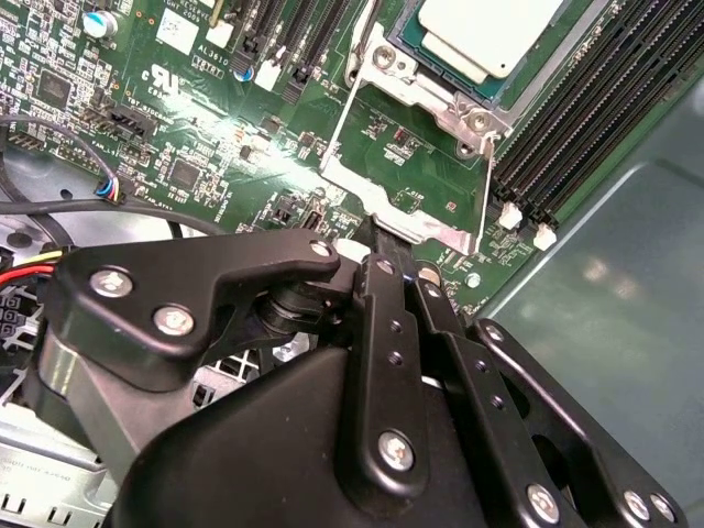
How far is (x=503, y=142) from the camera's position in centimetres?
18.6

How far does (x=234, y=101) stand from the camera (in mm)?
178

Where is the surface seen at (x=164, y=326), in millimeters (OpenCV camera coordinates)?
(-29, 10, 68)

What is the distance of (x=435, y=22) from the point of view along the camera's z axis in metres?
0.156

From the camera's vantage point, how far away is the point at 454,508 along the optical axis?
0.066 meters

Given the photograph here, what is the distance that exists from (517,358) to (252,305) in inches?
2.77

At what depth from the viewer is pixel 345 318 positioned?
0.110m

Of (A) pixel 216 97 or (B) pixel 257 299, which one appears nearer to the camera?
(B) pixel 257 299

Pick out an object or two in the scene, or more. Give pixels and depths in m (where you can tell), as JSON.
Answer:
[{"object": "green motherboard", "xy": [198, 143], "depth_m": 0.187}, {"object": "cpu cover", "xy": [380, 202]}]

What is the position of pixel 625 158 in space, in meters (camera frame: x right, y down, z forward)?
(0.121, -0.045, 0.189)

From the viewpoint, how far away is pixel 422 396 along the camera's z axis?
0.077 m

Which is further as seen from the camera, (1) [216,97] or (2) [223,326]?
(1) [216,97]

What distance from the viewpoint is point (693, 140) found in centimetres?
16.5

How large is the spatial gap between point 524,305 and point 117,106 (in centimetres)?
20.2

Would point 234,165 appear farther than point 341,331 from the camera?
Yes

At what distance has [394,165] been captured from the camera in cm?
19.2

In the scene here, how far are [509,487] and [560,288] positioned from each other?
0.147m

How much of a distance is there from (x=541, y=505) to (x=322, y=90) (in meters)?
0.158
